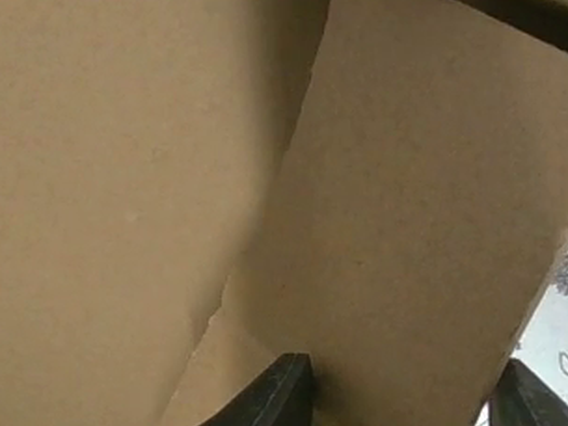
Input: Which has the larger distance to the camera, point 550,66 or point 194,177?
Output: Point 194,177
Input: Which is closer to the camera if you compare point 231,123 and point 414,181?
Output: Point 414,181
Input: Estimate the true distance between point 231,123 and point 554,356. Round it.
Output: ~9 centimetres
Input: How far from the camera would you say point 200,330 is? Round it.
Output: ~21 centimetres
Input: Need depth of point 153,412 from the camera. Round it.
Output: ~22 centimetres
